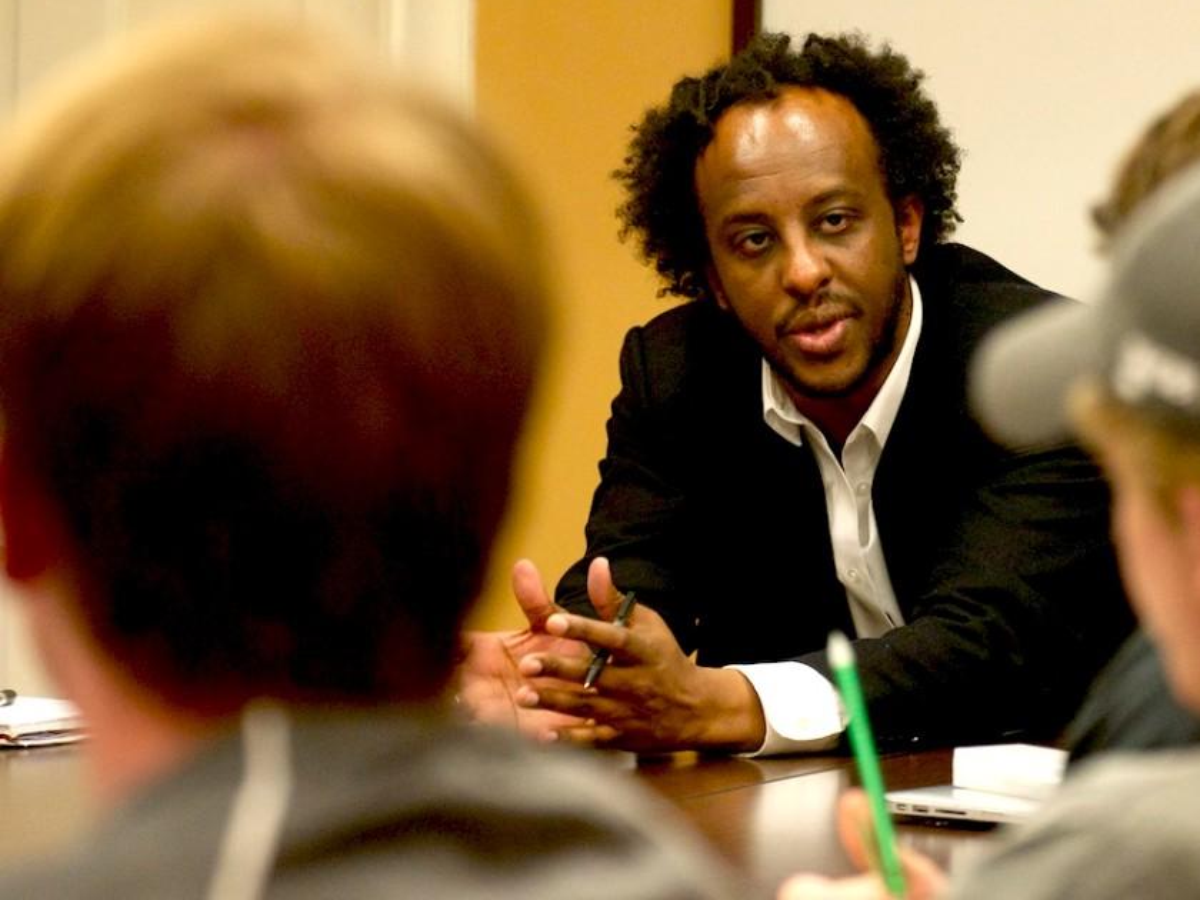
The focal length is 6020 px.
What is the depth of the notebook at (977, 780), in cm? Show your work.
Opposite edges: (888, 792), (1053, 792)
Real span ≈ 10.2 cm
Span in pixels = 1053 - 888 = 165 px
Depth = focal length * real span / span in pixels = 6020 * 10.2 / 165 = 372.1 cm
